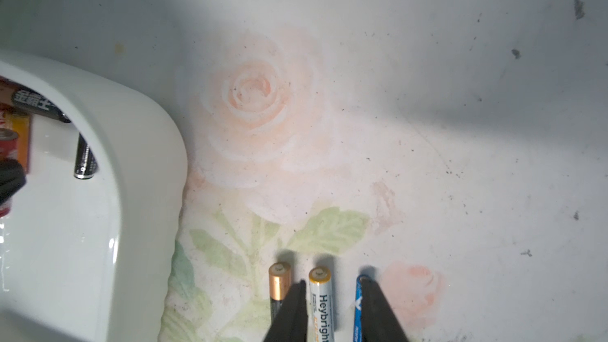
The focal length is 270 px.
Question: Lining up with the white battery @ [322, 310] — what's the left/right and up/down move for the gripper, in mm? Roughly is fine.
Answer: The in-plane displacement between the gripper axis and the white battery @ [322, 310] amounts to 3 millimetres left and 79 millimetres down.

Question: How deep is the white battery @ [322, 310] relative to the fingertips, in the gripper's pointing direction, in mm? Roughly is fine.
Answer: Depth-wise, along the approach, the white battery @ [322, 310] lies in front of the fingers by 44 millimetres.

